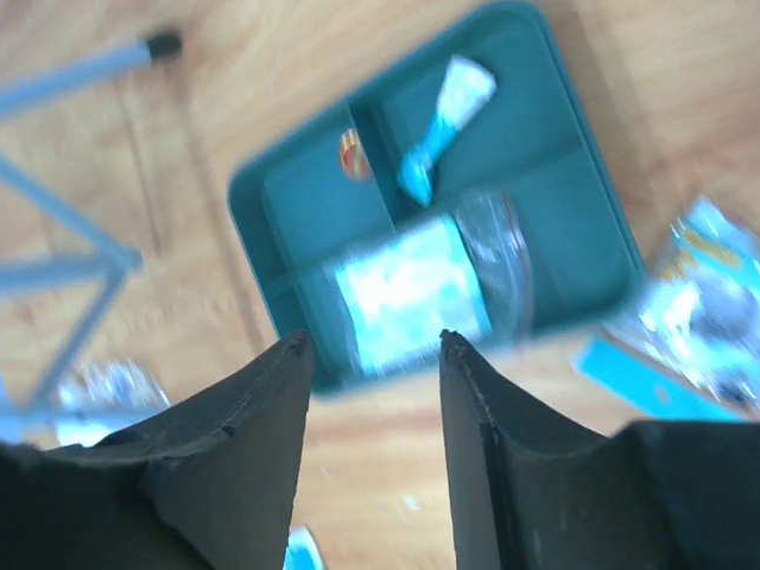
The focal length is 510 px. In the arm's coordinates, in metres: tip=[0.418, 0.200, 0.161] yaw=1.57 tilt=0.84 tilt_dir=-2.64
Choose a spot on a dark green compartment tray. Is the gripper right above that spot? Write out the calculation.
Dark green compartment tray: pixel (306, 213)
Going straight down, the gripper lands at: (506, 278)
Error right in the image ≈ -0.135 m
Error up in the image ≈ 0.033 m
Image right, in the arm's axes = (cos(yaw), sin(yaw)) = (cos(1.57), sin(1.57)) = (0.001, 1.000)
Image up, in the arm's axes = (-sin(yaw), cos(yaw)) = (-1.000, 0.001)
Move = error right × image right + error up × image up = -0.135 × (0.001, 1.000) + 0.033 × (-1.000, 0.001) = (-0.033, -0.135) m
New position = tip + move = (0.418, 0.200) + (-0.033, -0.135) = (0.385, 0.065) m
Length of the move = √((-0.033)² + (-0.135)²) = 0.139 m
Lined up (within 0.02 m)? 0.139 ≥ 0.02, so no
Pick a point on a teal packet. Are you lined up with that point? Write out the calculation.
Teal packet: pixel (743, 305)
Going straight down, the gripper lands at: (506, 278)
Error right in the image ≈ 0.103 m
Error up in the image ≈ -0.004 m
Image right, in the arm's axes = (cos(yaw), sin(yaw)) = (cos(1.57), sin(1.57)) = (0.001, 1.000)
Image up, in the arm's axes = (-sin(yaw), cos(yaw)) = (-1.000, 0.001)
Move = error right × image right + error up × image up = 0.103 × (0.001, 1.000) + (-0.004) × (-1.000, 0.001) = (0.004, 0.103) m
New position = tip + move = (0.418, 0.200) + (0.004, 0.103) = (0.422, 0.303) m
Length of the move = √(0.004² + 0.103²) = 0.103 m
Lined up (within 0.02 m)? 0.103 ≥ 0.02, so no
